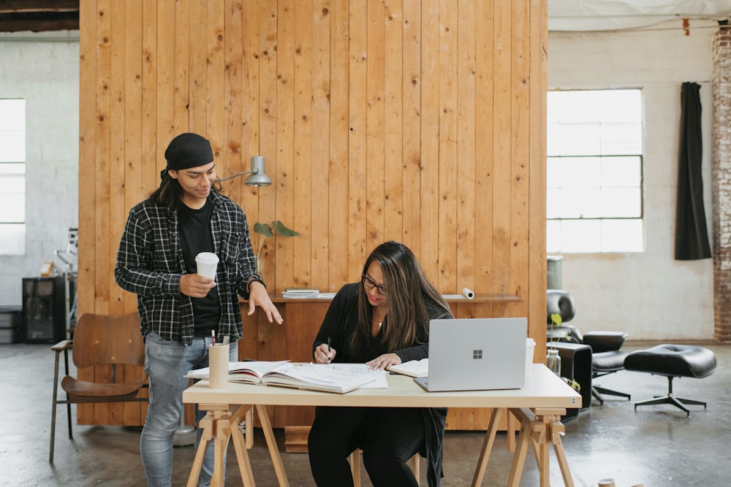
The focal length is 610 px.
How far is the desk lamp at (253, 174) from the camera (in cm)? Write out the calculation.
Opposite edges: (215, 181), (265, 166)
Physical span ~ 32.8 cm
Apparent span = sqrt((265 - 215)**2 + (181 - 166)**2) = 52 px
Distance = focal length * physical span / apparent span = 610 * 32.8 / 52 = 384.8 cm
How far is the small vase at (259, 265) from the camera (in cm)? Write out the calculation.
Opposite edges: (259, 254), (260, 276)
Physical span ~ 14.4 cm
Apparent span = sqrt((260 - 259)**2 + (276 - 254)**2) = 22 px
Distance = focal length * physical span / apparent span = 610 * 14.4 / 22 = 399.3 cm
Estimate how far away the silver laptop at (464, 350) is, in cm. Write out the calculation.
Opposite edges: (415, 381), (525, 379)
Physical span ~ 34.5 cm
Apparent span = sqrt((525 - 415)**2 + (381 - 379)**2) = 110 px
Distance = focal length * physical span / apparent span = 610 * 34.5 / 110 = 191.3 cm
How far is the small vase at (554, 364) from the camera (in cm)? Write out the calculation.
Opposite edges: (555, 349), (555, 374)
Physical span ~ 16.7 cm
Apparent span = 374 - 349 = 25 px
Distance = focal length * physical span / apparent span = 610 * 16.7 / 25 = 407.5 cm
